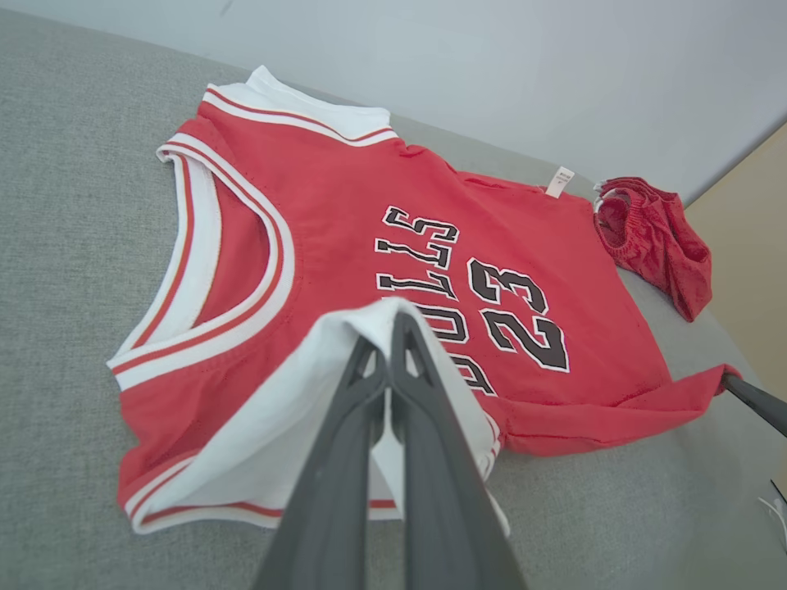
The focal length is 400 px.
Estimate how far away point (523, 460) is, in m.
0.234
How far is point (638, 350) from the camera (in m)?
0.345
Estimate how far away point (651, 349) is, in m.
0.358
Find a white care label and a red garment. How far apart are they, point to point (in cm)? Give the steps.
White care label: pixel (554, 189), depth ≈ 41.6 cm
Red garment: pixel (652, 244), depth ≈ 42.2 cm
Difference across the image ≈ 12.5 cm
Depth difference = 42.2 - 41.6 = 0.6 cm
Distance = sqrt(difference across the image^2 + depth difference^2) = sqrt(12.5^2 + 0.6^2) = 12.5 cm
